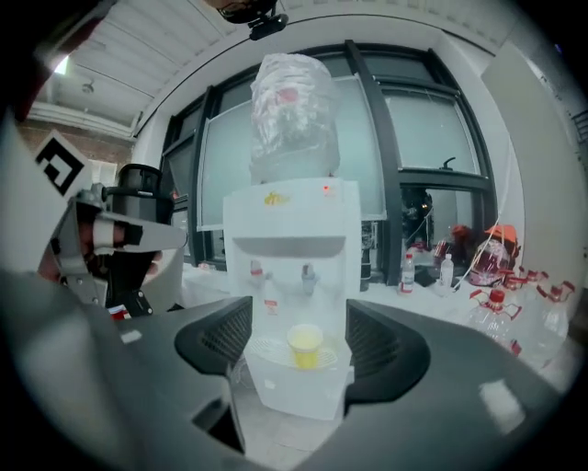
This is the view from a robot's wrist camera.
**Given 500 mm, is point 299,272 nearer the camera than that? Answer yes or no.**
yes

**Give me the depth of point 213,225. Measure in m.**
1.212 m

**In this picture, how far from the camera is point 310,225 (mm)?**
246 mm

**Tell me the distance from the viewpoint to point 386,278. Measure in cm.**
74.6 cm

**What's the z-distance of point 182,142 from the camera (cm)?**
124.1 cm

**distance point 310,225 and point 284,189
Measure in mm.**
84 mm

